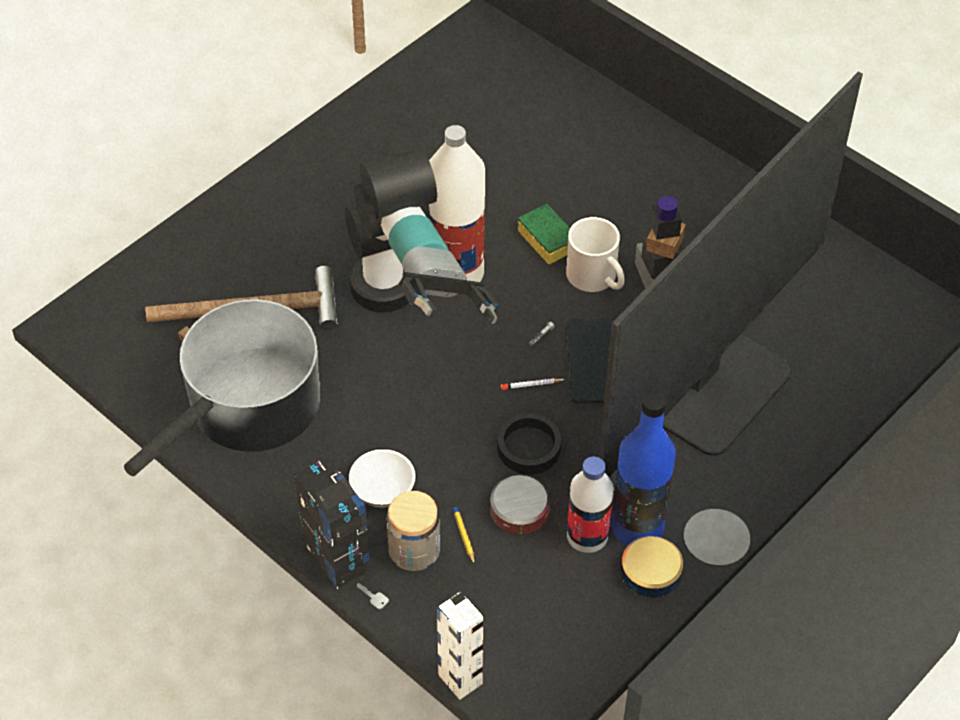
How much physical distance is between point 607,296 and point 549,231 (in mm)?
144

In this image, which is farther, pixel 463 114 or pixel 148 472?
pixel 148 472

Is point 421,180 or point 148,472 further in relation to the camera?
point 148,472

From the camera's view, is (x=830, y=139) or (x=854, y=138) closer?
(x=830, y=139)

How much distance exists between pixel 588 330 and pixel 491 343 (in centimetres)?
15.2

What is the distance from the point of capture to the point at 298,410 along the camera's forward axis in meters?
2.697

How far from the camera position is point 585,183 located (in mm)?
3061

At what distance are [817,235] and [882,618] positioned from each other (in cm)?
59.6

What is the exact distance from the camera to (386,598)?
2.572 m

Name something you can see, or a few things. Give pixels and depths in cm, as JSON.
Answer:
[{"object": "hammer", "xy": [287, 300], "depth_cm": 287.4}]

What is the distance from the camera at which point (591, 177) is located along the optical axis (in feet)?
10.071

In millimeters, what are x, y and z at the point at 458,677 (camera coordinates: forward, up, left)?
(2435, -419, 28)

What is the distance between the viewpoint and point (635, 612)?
2.564 m

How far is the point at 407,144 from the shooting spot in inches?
122.61

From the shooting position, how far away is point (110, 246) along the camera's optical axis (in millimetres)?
4151

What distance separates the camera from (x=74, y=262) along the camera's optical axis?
412.2 cm

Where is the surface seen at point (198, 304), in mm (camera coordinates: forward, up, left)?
(2866, 86, 437)

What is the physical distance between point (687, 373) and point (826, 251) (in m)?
0.451
